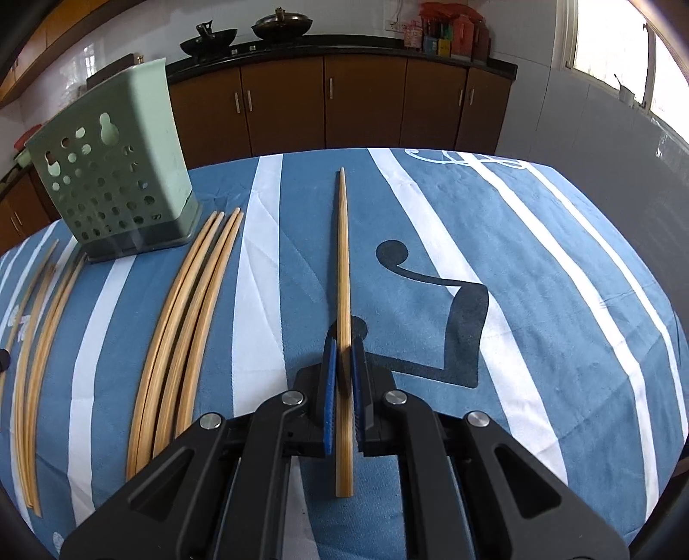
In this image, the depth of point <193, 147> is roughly 103.1 cm.
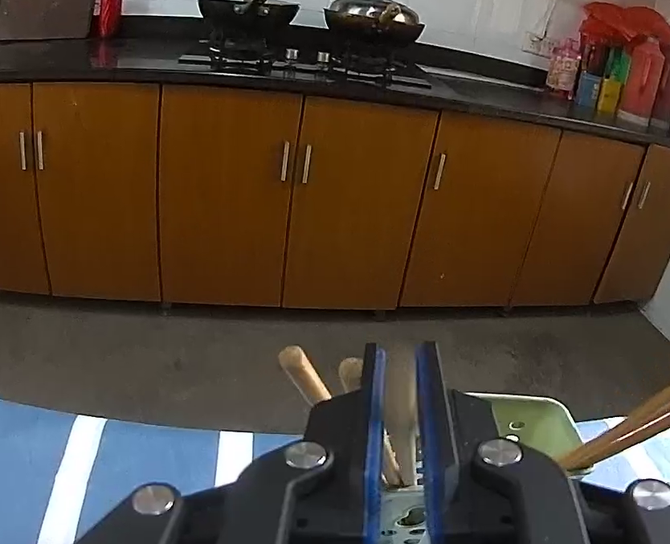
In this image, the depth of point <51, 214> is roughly 126.1 cm.
